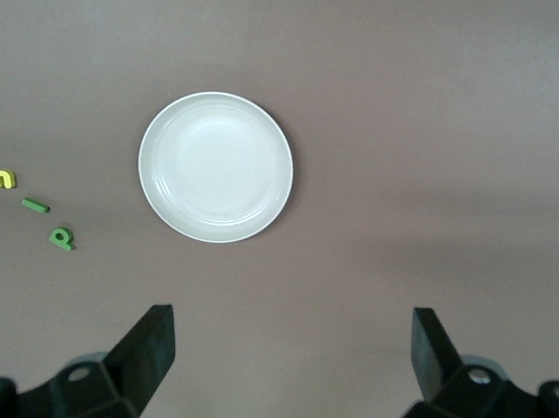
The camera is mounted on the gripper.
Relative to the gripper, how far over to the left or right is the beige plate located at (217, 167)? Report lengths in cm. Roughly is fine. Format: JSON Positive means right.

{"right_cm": -13}

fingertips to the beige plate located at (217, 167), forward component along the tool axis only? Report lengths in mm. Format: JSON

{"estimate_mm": 383}

